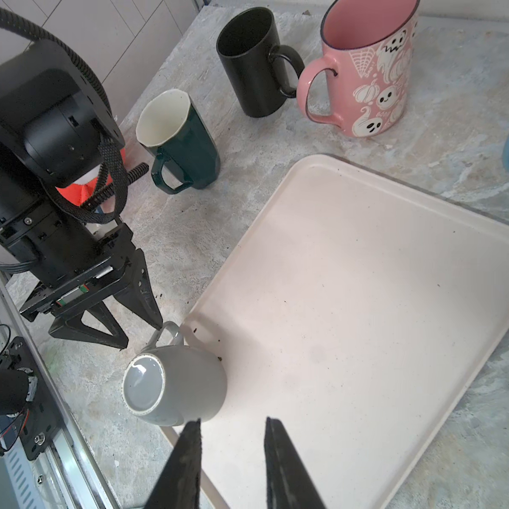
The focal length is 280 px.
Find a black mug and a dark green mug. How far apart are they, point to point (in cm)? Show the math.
Black mug: pixel (253, 55), depth: about 37.2 cm
Dark green mug: pixel (171, 130), depth: about 38.6 cm
Difference in the image plane: about 13.9 cm
Depth difference = 38.6 - 37.2 = 1.4 cm
Total distance = sqrt(difference in the image plane^2 + depth difference^2) = sqrt(13.9^2 + 1.4^2) = 14.0 cm
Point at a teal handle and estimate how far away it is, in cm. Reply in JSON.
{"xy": [163, 158], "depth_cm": 37.3}
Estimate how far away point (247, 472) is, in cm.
30.4
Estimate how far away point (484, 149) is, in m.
0.312
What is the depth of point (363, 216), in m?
0.341
